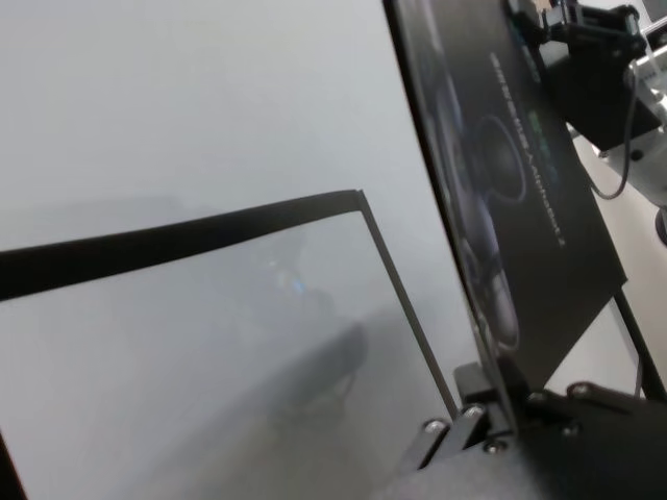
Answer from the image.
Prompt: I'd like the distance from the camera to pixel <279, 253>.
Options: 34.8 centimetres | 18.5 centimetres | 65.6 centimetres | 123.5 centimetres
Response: 34.8 centimetres

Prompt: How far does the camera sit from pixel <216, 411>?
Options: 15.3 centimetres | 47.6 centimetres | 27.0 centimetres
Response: 27.0 centimetres

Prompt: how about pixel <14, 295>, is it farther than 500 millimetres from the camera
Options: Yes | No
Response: No

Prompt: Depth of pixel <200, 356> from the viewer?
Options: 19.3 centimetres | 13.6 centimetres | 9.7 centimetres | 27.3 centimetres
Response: 27.3 centimetres

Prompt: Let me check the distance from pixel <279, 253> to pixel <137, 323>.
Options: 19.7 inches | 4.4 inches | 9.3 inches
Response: 4.4 inches

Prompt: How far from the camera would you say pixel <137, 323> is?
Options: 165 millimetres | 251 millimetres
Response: 251 millimetres

